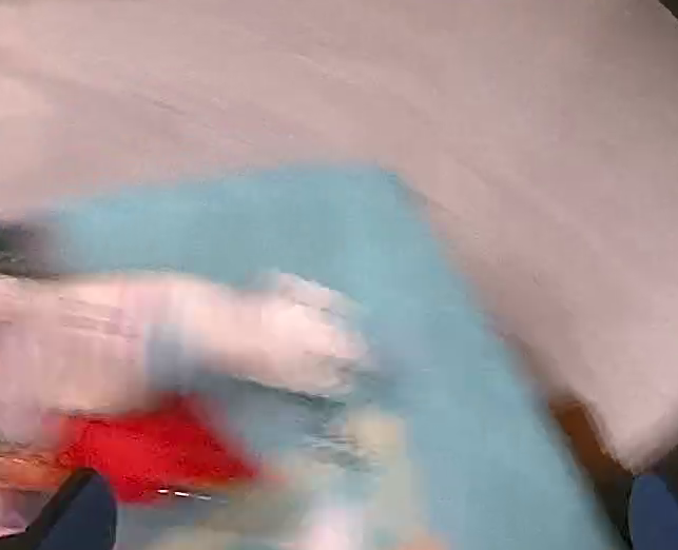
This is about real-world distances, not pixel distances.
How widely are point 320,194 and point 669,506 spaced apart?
37.4 centimetres

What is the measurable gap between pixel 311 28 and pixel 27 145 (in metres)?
0.588

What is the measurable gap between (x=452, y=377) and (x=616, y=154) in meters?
0.977

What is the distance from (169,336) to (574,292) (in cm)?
73.7

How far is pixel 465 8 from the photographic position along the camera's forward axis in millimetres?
1394

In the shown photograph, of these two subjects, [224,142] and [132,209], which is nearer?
[132,209]

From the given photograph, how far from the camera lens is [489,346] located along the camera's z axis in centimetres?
40.1

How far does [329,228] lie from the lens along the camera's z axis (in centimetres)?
42.8

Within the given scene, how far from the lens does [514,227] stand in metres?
0.960

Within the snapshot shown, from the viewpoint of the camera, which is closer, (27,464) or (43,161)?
(27,464)

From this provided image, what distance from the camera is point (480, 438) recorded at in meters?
0.358

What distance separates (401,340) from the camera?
1.268 feet

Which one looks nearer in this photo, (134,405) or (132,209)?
(134,405)

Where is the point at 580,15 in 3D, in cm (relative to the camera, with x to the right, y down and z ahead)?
(65.2, -71.8, 158.5)

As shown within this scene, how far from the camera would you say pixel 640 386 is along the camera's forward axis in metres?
0.831

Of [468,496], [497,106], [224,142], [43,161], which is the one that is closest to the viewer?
[468,496]

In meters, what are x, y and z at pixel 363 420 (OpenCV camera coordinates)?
(0.013, 0.080, 0.348)

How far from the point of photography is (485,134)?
109.2 cm

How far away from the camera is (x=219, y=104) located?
0.962m

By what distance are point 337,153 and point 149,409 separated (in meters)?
0.725

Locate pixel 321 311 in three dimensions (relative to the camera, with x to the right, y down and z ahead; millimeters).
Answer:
(-9, 18, 324)

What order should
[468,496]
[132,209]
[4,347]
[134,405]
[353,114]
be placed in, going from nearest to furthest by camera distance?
[4,347] < [134,405] < [468,496] < [132,209] < [353,114]

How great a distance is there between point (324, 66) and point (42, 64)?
481 millimetres
